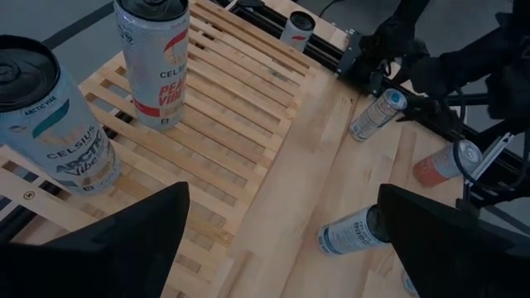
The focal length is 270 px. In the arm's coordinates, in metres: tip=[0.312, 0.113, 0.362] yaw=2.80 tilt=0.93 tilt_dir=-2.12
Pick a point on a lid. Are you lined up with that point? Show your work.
Lid: pixel (28, 61)
Where the gripper would land if it went straight down: (226, 270)
Gap right in the picture ≈ -0.146 m
Gap up in the picture ≈ 0.087 m
Picture right, in the arm's axes = (cos(yaw), sin(yaw)) = (cos(2.80), sin(2.80)) = (-0.942, 0.335)
Picture up, in the arm's axes = (-sin(yaw), cos(yaw)) = (-0.335, -0.942)
Move = gap right × picture right + gap up × picture up = -0.146 × (-0.942, 0.335) + 0.087 × (-0.335, -0.942) = (0.108, -0.131) m
Goal = tip + move = (0.312, 0.113) + (0.108, -0.131) = (0.420, -0.018) m
Distance to move = √(0.108² + (-0.131)²) = 0.170 m
Lined up (within 0.02 m)? 0.170 ≥ 0.02, so no
